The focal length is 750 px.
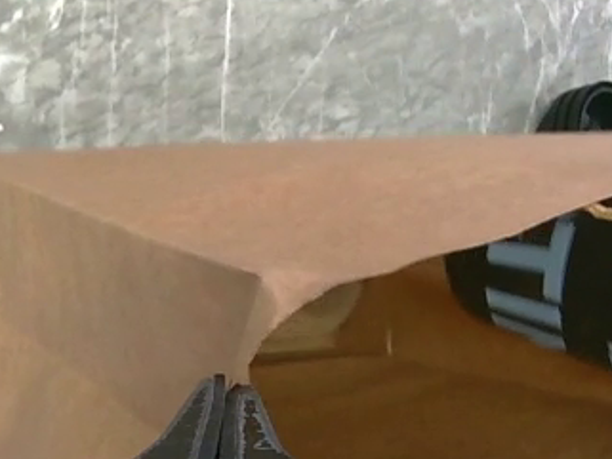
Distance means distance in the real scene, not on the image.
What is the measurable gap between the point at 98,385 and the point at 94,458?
20 mm

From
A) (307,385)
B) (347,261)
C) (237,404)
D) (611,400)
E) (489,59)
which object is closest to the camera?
(237,404)

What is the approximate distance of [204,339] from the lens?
154 millimetres

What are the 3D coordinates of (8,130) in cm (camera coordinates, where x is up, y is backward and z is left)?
(5.6, -41.7, 16.8)

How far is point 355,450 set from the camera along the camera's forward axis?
324mm

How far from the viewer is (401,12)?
576 mm

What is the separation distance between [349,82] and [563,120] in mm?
189

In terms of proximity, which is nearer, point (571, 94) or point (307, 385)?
point (307, 385)

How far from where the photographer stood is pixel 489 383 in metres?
0.35

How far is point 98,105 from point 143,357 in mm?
303

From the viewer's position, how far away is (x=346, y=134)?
54.0 cm

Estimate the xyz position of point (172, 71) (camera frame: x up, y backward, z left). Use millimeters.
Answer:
(98, -474, 84)

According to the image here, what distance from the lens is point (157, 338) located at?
17.0 cm

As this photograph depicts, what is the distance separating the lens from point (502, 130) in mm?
626

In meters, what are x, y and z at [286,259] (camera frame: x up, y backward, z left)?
(-0.006, -0.150, 0.004)

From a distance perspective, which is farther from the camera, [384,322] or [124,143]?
[124,143]

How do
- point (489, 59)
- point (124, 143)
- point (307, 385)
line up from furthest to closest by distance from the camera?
point (489, 59)
point (124, 143)
point (307, 385)

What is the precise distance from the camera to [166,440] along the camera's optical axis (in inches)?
4.12

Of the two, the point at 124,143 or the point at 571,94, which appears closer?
the point at 124,143

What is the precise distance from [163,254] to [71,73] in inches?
12.05

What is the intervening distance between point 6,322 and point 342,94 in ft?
1.10

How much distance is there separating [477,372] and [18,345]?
21.3 cm

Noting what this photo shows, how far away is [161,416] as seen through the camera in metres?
0.17
